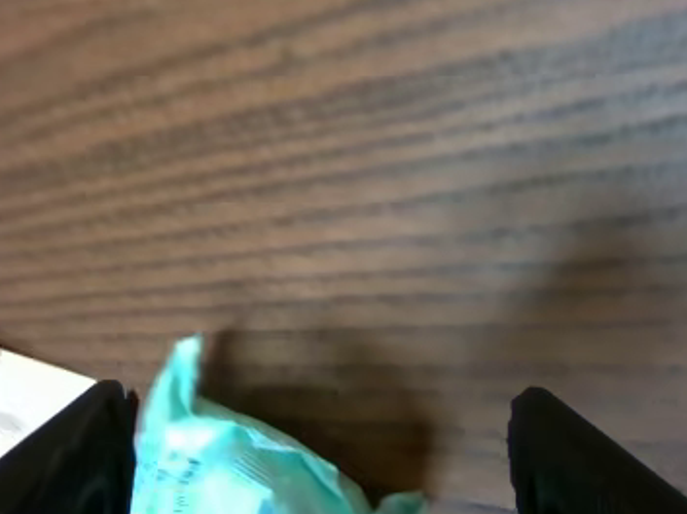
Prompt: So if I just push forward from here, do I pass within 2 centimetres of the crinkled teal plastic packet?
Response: No

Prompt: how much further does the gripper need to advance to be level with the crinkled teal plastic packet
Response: The crinkled teal plastic packet is 2.1 centimetres ahead.

